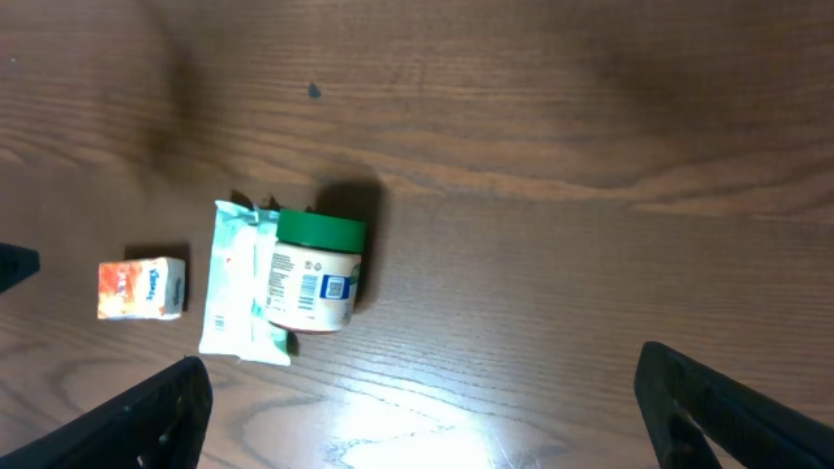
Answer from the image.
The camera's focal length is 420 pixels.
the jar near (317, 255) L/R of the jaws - left
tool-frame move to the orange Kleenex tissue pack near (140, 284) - left by 23.6 centimetres, down by 11.9 centimetres, forward by 23.5 centimetres
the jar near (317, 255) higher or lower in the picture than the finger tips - higher
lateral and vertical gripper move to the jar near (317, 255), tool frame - left by 6.7 centimetres, down by 6.5 centimetres
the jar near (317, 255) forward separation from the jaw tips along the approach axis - 18.7 centimetres
